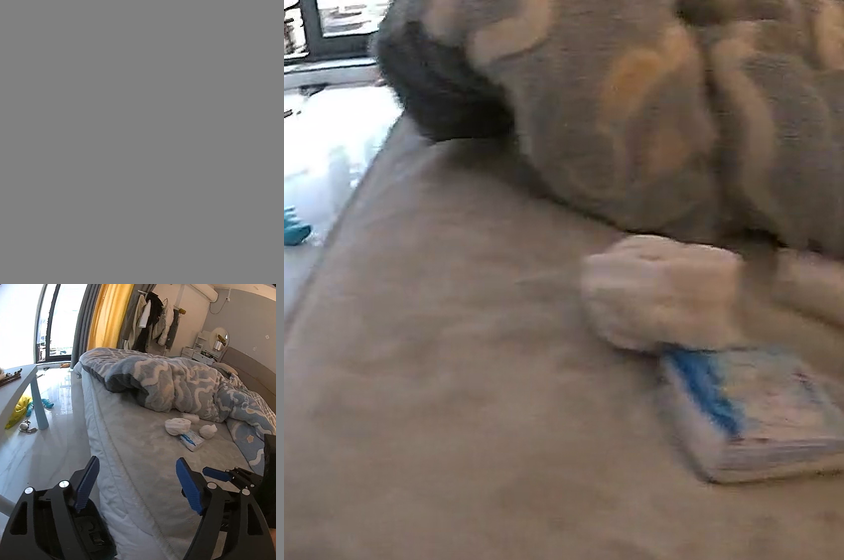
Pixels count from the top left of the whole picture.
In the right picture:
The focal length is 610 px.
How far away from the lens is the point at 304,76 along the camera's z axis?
2.06m

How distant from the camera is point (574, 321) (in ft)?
0.83

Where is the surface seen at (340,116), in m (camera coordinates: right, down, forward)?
(-0.644, -0.526, 1.755)

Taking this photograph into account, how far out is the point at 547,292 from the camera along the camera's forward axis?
0.27 metres

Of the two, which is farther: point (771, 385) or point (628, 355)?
point (628, 355)

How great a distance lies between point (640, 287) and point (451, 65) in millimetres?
162

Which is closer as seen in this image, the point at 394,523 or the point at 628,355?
the point at 394,523

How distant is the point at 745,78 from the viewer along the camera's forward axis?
0.31 m

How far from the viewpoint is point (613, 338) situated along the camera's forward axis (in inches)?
9.34

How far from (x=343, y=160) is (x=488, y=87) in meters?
1.29

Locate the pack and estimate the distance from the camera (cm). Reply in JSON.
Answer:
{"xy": [759, 415], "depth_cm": 20.5}

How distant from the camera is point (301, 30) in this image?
7.012ft

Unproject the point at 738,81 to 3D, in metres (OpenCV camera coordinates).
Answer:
(0.098, -0.107, 0.308)

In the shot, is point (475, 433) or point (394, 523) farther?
point (475, 433)

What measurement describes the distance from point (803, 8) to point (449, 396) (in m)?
0.32

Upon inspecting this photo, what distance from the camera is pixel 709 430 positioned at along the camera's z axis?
19.7cm

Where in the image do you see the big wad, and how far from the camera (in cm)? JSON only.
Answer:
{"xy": [661, 288], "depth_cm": 21.3}

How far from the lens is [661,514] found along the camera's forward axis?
0.582 feet

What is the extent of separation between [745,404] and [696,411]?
20 millimetres
